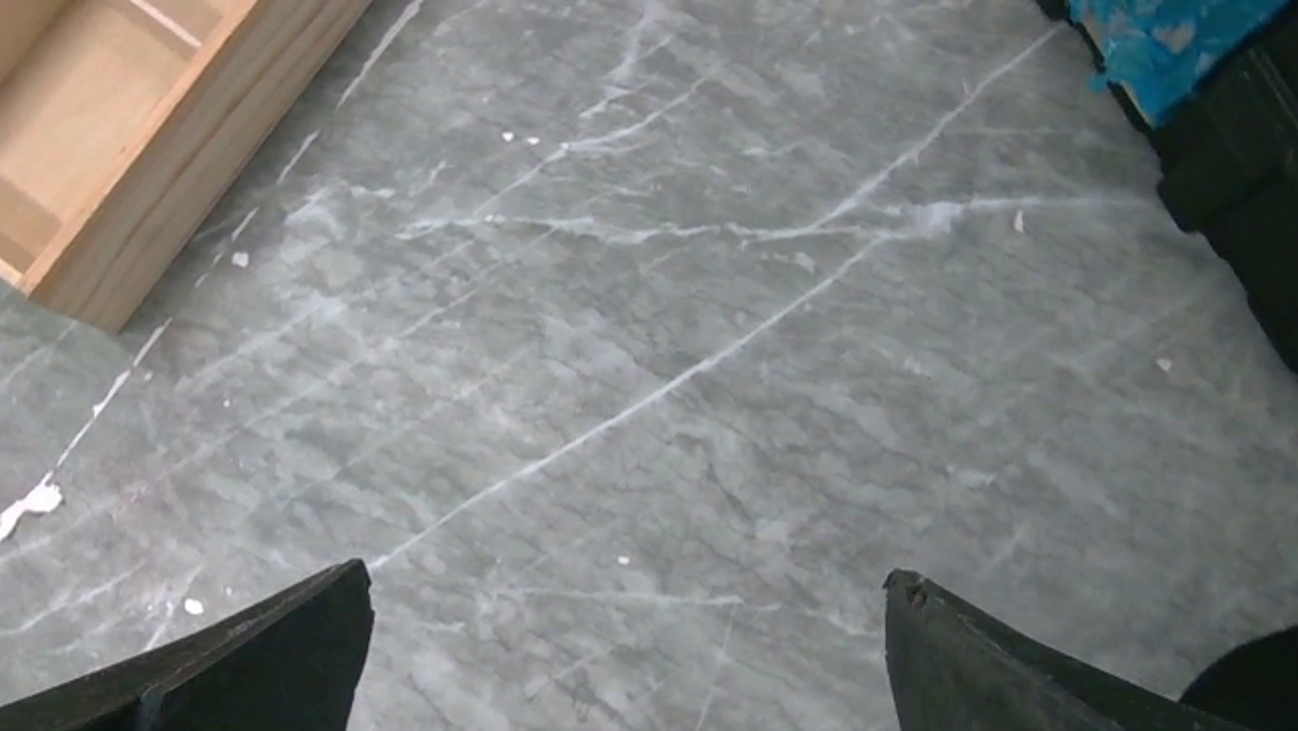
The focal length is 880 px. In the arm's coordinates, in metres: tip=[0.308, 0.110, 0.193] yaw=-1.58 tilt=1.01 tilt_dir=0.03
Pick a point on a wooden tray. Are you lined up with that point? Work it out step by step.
Wooden tray: pixel (59, 121)
Spot straight below the gripper: (677, 596)
Offset right in the image ≈ -0.262 m
Offset up in the image ≈ 0.201 m
Image right, in the arm's axes = (cos(yaw), sin(yaw)) = (cos(-1.58), sin(-1.58)) = (-0.009, -1.000)
Image up, in the arm's axes = (-sin(yaw), cos(yaw)) = (1.000, -0.009)
Move = offset right · image right + offset up · image up = -0.262 · (-0.009, -1.000) + 0.201 · (1.000, -0.009) = (0.203, 0.260) m
New position = tip + move = (0.308, 0.110) + (0.203, 0.260) = (0.511, 0.370) m
Distance to move = √(0.203² + 0.260²) = 0.330 m
Lined up (within 0.02 m)? 0.330 ≥ 0.02, so no
